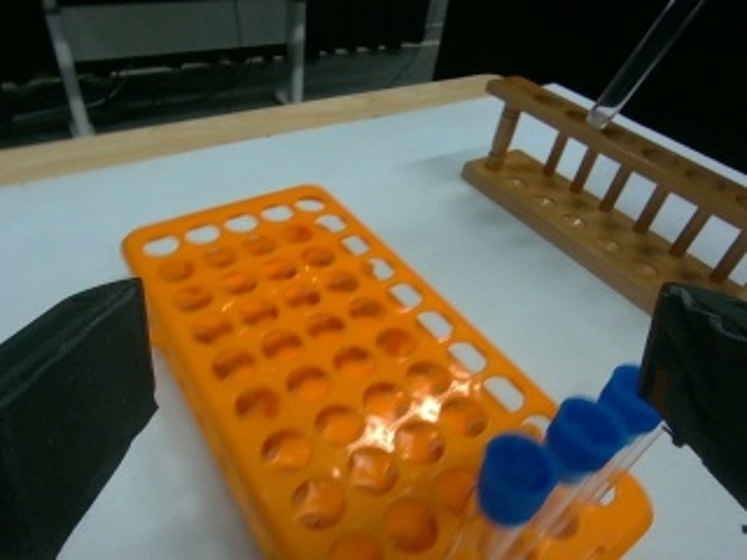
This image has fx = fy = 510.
Question: If a cover slid in from the right edge of the image, would the blue cap at (517, 477) be hidden after or before the test tube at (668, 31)?
Answer: After

Question: Taking x as the pixel column, increasing rightward, which object would argmin over x return: the blue cap at (517, 477) or the test tube?
Answer: The blue cap

Question: Does the wooden tube rack at (638, 262) come before or after the image centre in a right-to-left scan?
Answer: Before

